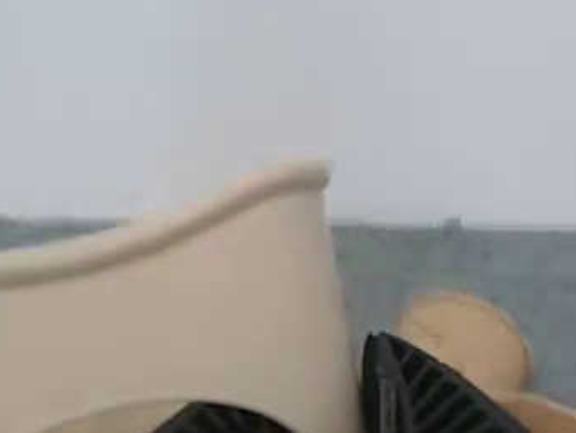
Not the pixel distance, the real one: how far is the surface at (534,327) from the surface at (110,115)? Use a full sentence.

A string stretched from the surface at (534,327) to the surface at (110,115) would measure 0.311 meters.

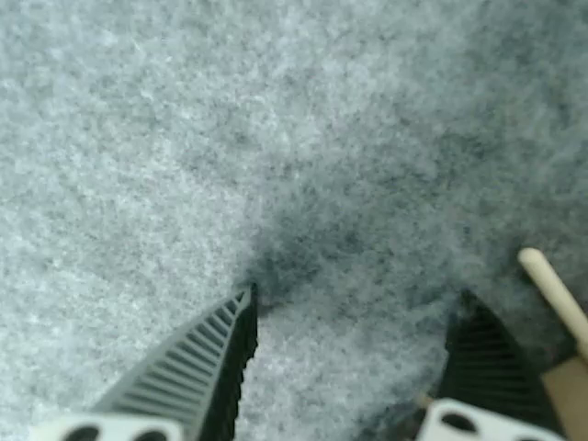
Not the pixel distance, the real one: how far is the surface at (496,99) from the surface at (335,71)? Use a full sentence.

A string stretched from the surface at (496,99) to the surface at (335,71) would measure 0.039 meters.

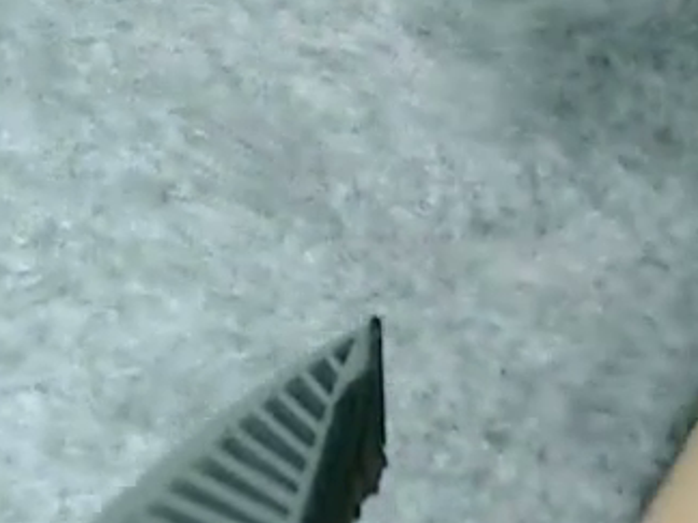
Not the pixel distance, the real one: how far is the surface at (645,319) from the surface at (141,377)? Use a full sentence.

A string stretched from the surface at (645,319) to the surface at (141,377) would measure 0.092 meters.

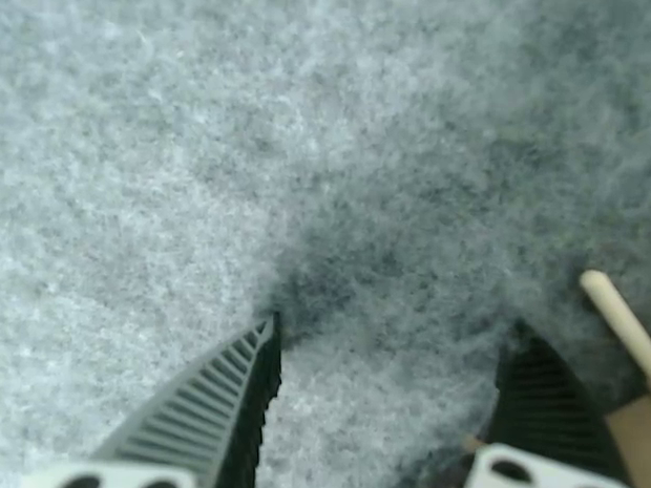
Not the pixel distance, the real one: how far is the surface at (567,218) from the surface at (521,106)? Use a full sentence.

A string stretched from the surface at (567,218) to the surface at (521,106) would measure 0.028 meters.

